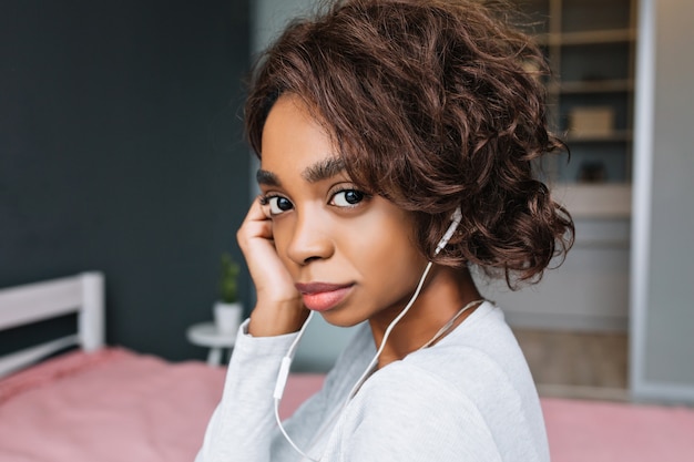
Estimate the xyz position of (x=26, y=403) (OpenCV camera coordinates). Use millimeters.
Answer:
(-733, 395, 1458)

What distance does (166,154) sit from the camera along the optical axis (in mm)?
2580

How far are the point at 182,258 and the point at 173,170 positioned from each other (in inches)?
15.2

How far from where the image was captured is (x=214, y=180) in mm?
2998

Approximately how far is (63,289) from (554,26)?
13.0ft

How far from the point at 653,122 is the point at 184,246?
2.15 m

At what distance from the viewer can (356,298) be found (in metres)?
0.63

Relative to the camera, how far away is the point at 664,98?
2.86 m

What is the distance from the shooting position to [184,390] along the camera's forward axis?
5.22 ft

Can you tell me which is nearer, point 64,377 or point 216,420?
point 216,420

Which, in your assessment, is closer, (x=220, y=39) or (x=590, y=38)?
(x=220, y=39)

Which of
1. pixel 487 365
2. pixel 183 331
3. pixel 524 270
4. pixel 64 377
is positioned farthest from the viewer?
pixel 183 331

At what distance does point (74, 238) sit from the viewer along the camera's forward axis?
201cm

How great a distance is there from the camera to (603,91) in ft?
15.4

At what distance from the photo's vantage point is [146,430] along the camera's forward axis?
1.33 metres

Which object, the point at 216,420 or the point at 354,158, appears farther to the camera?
the point at 216,420

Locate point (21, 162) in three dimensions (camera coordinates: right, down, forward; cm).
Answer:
(-90, -19, 177)

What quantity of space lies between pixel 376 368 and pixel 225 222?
234cm

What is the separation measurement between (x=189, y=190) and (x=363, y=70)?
228cm

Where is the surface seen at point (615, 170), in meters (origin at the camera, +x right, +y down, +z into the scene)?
(2.03, -0.46, 4.82)

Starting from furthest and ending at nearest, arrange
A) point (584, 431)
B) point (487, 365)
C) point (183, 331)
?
point (183, 331) → point (584, 431) → point (487, 365)

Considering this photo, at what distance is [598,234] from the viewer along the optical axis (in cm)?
434

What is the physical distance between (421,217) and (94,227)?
1.72 metres
